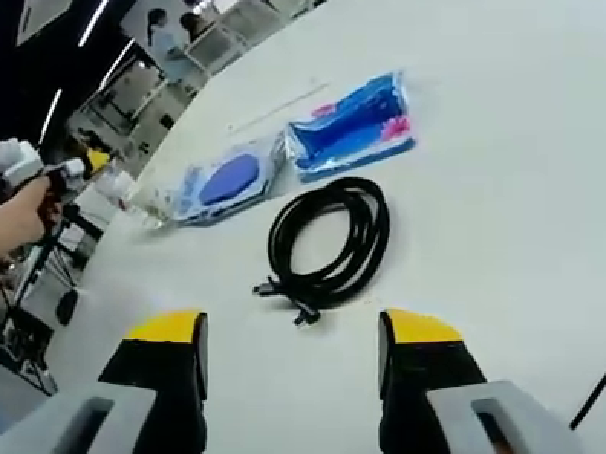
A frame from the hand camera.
Question: How far from the blue packet located at column 352, row 127 is the disc packet located at column 225, row 182?
[A] 8 inches
[B] 4 inches
[C] 17 inches
Answer: A

Question: In this photo, does the blue packet located at column 352, row 127 lie less than 6 inches from the point the shot was taken from?
[A] Yes
[B] No
Answer: B

Question: Who's closer to the camera, the surface at column 164, row 89 or the disc packet located at column 225, row 182?
[A] the disc packet located at column 225, row 182
[B] the surface at column 164, row 89
Answer: A

Question: Next: the surface at column 22, row 178 or the surface at column 65, row 210, which is closer to the camera?
[A] the surface at column 65, row 210
[B] the surface at column 22, row 178
Answer: B

Question: Can you see whether the surface at column 132, row 35 or the surface at column 289, row 175 is farther from the camera?
[A] the surface at column 289, row 175
[B] the surface at column 132, row 35
Answer: B

Question: distance camera the surface at column 387, row 147
[A] 11 inches
[B] 5 inches
Answer: A

